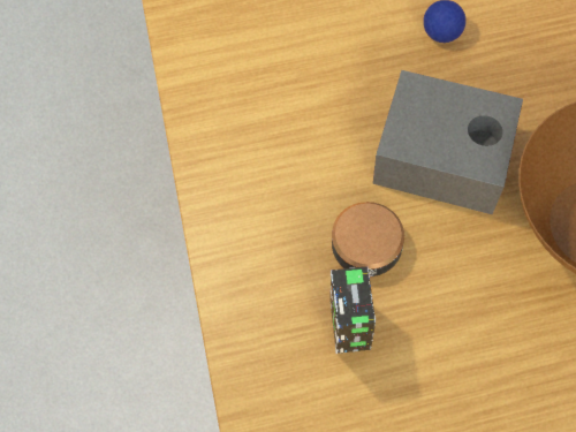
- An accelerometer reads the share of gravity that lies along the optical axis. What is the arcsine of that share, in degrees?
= 65
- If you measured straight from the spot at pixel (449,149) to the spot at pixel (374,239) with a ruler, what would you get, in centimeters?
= 13.6
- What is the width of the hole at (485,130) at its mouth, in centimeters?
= 4.2
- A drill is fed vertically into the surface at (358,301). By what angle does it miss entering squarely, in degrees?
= 0
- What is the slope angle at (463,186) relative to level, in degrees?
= 90
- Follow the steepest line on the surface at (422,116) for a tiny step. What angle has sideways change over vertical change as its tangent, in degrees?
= 90
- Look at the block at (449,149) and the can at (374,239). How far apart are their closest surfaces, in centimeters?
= 3.9
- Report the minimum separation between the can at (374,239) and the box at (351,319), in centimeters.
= 2.5
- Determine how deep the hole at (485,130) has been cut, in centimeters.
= 3.6
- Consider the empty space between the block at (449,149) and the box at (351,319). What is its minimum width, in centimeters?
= 14.7
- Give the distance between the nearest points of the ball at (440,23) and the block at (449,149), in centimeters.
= 9.5
